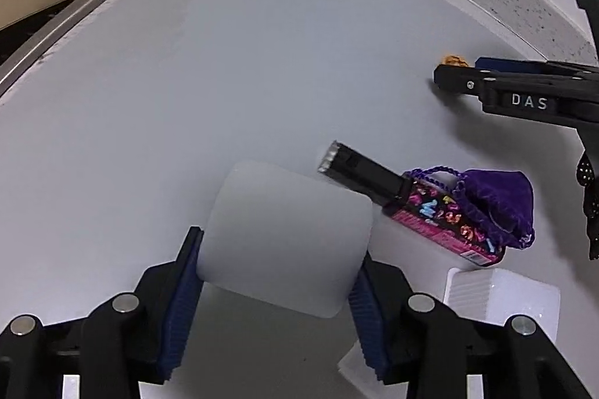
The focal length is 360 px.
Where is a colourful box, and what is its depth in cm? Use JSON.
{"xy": [445, 225], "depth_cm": 17.9}
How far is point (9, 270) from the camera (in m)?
0.14
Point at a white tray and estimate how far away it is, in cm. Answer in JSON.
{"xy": [503, 298], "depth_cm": 14.7}
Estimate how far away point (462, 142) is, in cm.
23.7
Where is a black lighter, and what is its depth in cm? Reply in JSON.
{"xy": [361, 173], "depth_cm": 18.7}
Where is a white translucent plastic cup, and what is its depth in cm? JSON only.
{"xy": [285, 237], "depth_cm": 9.8}
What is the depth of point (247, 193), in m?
0.10
